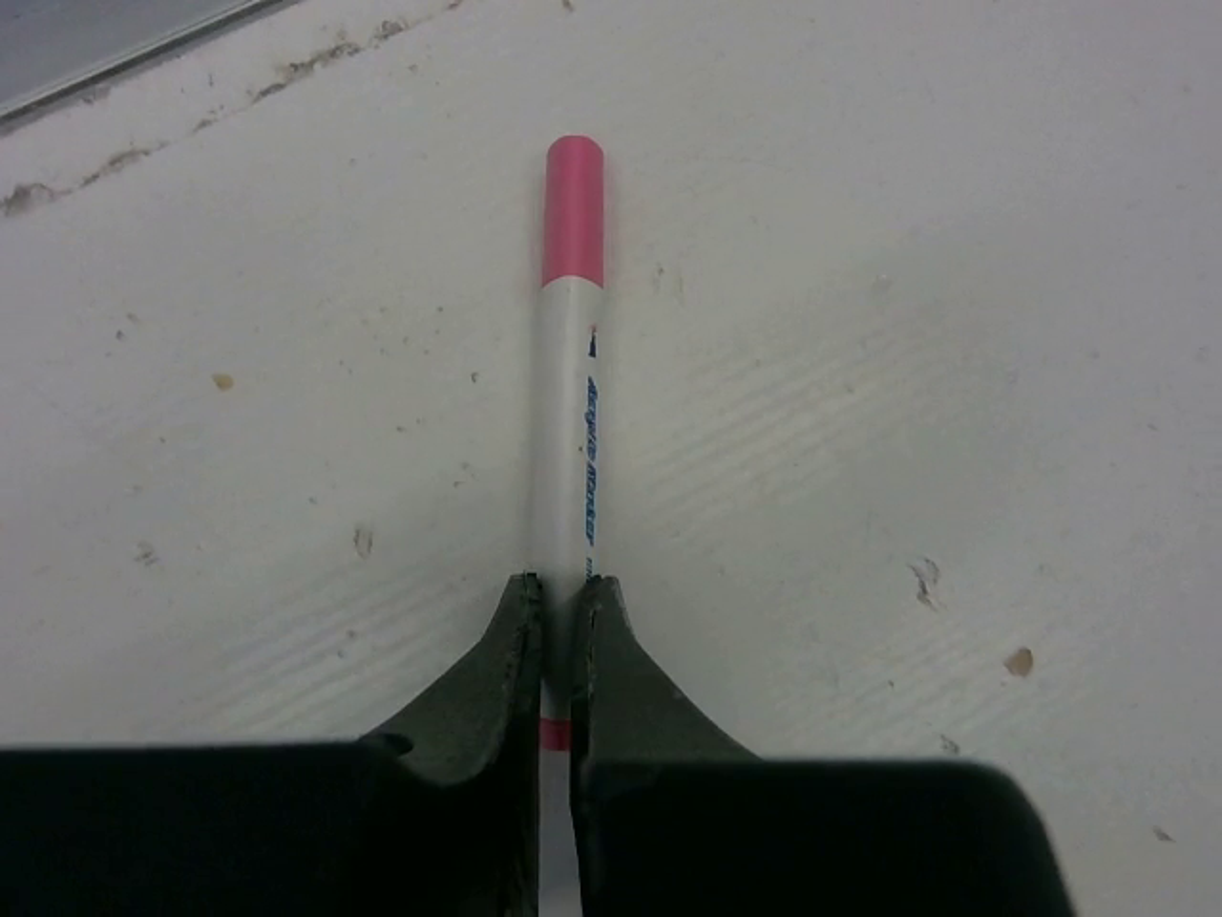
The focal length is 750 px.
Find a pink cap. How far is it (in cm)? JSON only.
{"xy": [575, 157], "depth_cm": 15.3}
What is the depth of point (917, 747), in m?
0.157
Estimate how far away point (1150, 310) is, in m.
0.170
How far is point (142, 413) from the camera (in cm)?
15.4
